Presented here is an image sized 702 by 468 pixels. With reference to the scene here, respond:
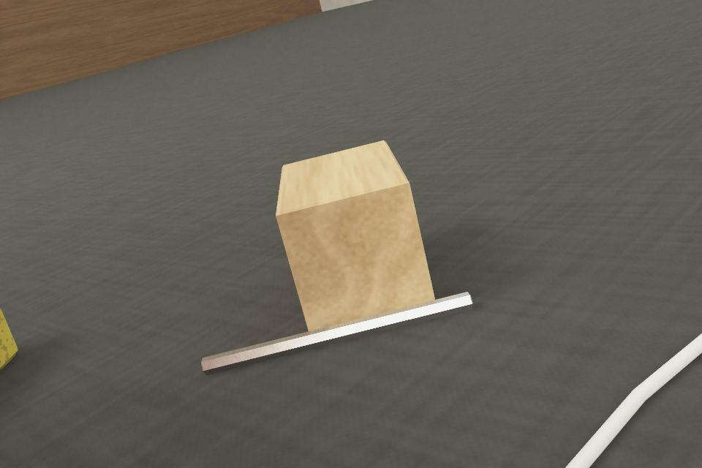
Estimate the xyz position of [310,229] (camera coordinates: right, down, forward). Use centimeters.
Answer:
(-1.2, -0.1, 21.2)

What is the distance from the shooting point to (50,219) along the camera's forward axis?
0.491 metres

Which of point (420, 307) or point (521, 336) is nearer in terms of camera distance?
point (521, 336)

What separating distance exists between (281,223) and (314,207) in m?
0.011

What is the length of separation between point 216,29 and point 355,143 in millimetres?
3726

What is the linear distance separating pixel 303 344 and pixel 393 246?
0.128 ft

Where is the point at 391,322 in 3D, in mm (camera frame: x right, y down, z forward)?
(12, 26, 215)

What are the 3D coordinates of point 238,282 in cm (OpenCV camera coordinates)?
(-4.4, 1.9, 28.6)

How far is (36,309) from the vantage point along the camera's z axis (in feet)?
1.032

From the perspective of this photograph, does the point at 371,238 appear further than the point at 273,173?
No

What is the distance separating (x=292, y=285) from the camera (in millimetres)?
270

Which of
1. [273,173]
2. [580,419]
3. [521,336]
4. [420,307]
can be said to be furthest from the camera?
[273,173]

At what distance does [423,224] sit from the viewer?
0.984 ft

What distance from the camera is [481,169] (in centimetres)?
35.6

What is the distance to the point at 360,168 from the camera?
0.237 metres

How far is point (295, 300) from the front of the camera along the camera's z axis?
0.839 feet

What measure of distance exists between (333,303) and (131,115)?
2.999ft

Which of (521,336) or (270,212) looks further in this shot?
(270,212)

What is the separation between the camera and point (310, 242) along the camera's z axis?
0.699 ft

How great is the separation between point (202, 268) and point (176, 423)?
0.125 metres

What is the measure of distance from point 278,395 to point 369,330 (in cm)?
3.5

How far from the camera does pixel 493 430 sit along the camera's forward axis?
16.0cm

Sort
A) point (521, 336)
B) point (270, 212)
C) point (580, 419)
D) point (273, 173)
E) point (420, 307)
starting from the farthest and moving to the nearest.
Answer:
point (273, 173), point (270, 212), point (420, 307), point (521, 336), point (580, 419)
